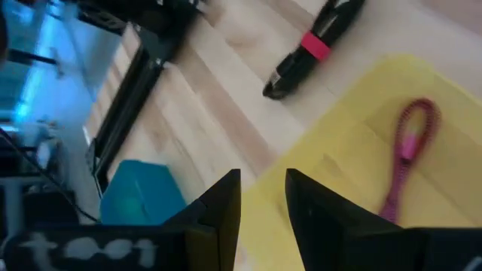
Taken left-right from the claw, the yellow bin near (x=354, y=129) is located 93 mm right.
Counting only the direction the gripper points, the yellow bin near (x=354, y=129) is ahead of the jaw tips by 118 mm.
